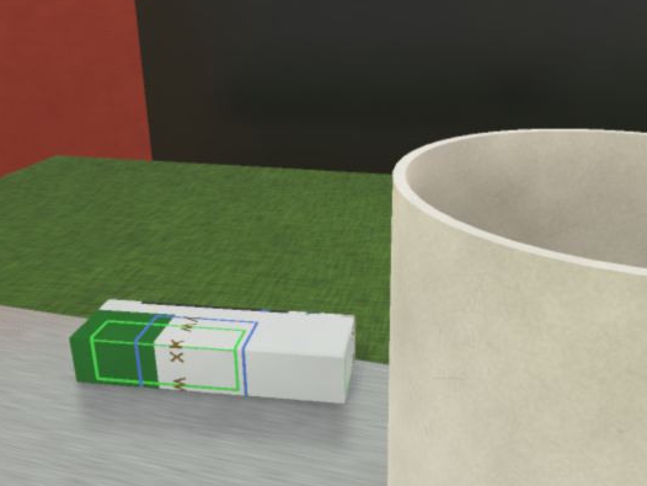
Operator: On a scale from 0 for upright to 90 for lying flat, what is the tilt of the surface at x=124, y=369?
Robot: 0°
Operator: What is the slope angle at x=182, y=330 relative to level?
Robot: 0°
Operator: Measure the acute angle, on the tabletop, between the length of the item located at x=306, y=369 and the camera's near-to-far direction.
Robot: 80°
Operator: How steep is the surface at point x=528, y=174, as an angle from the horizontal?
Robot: 90°
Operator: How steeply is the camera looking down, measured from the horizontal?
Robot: 22°
